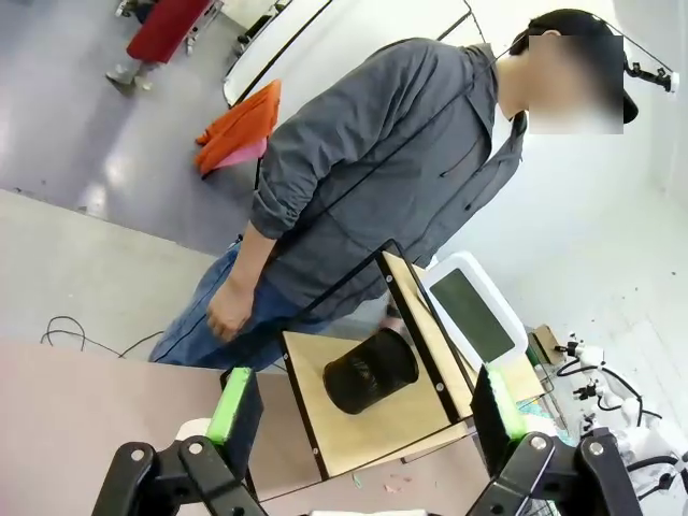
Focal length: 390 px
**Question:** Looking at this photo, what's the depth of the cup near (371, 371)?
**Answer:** It's roughly 467 mm from the lens.

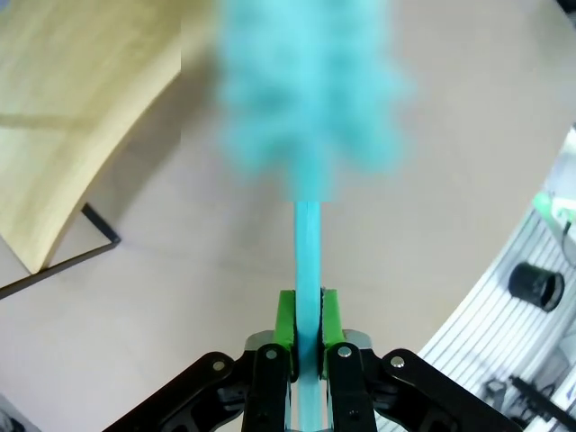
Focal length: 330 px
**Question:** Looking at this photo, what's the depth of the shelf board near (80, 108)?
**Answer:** It's roughly 173 mm from the lens.

